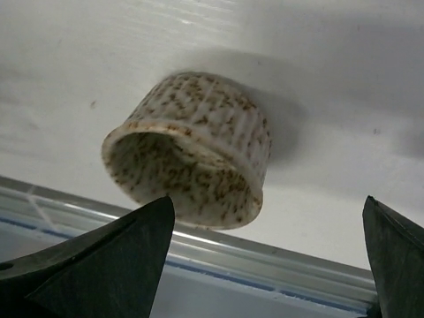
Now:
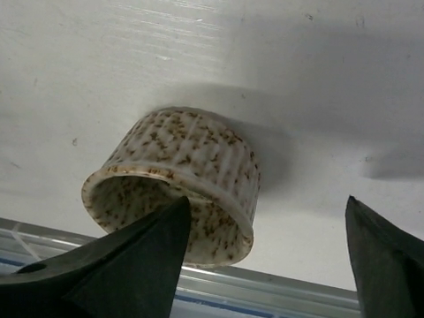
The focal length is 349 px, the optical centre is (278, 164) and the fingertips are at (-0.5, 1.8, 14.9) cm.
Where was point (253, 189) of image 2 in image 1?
[264, 154]
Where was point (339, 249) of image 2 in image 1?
[343, 224]
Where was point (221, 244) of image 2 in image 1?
[230, 208]
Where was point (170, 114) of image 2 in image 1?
[189, 78]
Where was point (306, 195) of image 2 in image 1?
[314, 167]
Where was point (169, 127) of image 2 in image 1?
[187, 90]
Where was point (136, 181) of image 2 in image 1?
[151, 144]
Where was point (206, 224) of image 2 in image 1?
[216, 190]
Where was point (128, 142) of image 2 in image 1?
[147, 102]
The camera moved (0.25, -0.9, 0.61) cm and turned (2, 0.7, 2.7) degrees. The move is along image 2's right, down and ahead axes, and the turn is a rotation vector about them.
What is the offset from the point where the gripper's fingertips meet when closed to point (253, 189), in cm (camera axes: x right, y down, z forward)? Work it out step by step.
Same point in image 1: (264, 154)
Lens distortion: small
With the camera's turn undone = (264, 154) rotated by (-2, -0.7, -2.7) degrees = (260, 167)
Parallax in y = 167 - 189 = -22 px
Pixels from centre = 167 - 164 = 3 px
Depth = (focal length × move down - pixels from centre × move ahead) / parallax = (349 × (-0.9) - 3 × 0.61) / (-22) = (-314.1 - 1.83) / (-22) = -315.93 / (-22) = 14.4 cm
Right of the camera = (x - centre x) × depth / focal length = (253 - 278) × 14.4 / 349 = -1.0 cm
Down from the camera = (y - centre y) × depth / focal length = (189 - 164) × 14.4 / 349 = 1.0 cm
Offset = (right, down, depth) - fingertips = (-1.0, 1.0, 14.4) - (-0.5, 1.8, 14.9) = (-0.5, -0.8, -0.5) cm
Would the fingertips close on that exact spot? yes
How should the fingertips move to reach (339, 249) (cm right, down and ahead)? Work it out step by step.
Same point in image 1: (343, 224)
Lens distortion: small
With the camera's turn undone = (343, 224) rotated by (-2, -0.7, -2.7) degrees = (342, 233)
Parallax in y = 233 - 249 = -16 px
Pixels from centre = 233 - 164 = 69 px
Depth = (focal length × move down - pixels from centre × move ahead) / parallax = (349 × (-0.9) - 69 × 0.61) / (-16) = (-314.1 - 42.09) / (-16) = -356.19 / (-16) = 22.3 cm
Right of the camera = (x - centre x) × depth / focal length = (339 - 278) × 22.3 / 349 = 3.9 cm
Down from the camera = (y - centre y) × depth / focal length = (249 - 164) × 22.3 / 349 = 5.4 cm
Offset = (right, down, depth) - fingertips = (3.9, 5.4, 22.3) - (-0.5, 1.8, 14.9) = (4.4, 3.6, 7.4) cm
Would the fingertips close on that exact spot? no
